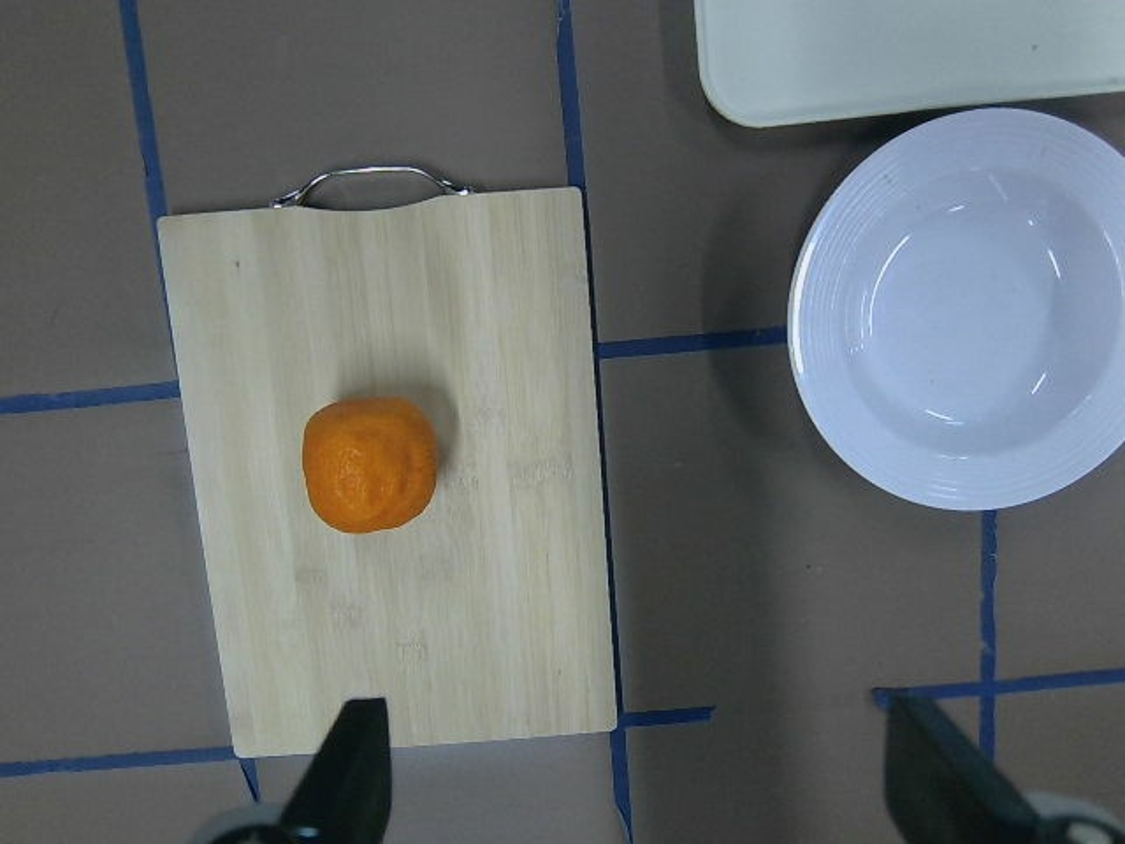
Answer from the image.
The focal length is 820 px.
[request] How wide should I open the fingers to get around the orange at (370,452)? A rough figure will do.
[reply] 7 cm
[request] From this photo, how wide is the wooden cutting board at (466,614)? A rough figure will do.
[reply] Close to 24 cm.
